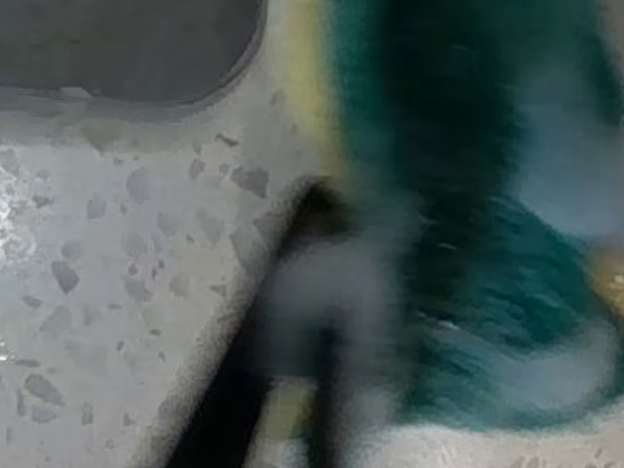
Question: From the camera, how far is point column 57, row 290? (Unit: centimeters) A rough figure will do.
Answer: 16

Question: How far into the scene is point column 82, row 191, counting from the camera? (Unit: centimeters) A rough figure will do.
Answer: 15

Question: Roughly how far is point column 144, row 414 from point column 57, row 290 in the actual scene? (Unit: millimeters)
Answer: 24

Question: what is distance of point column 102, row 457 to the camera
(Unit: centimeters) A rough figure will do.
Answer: 17

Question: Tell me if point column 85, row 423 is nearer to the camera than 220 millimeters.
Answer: yes

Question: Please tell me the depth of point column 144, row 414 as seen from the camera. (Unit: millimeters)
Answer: 164

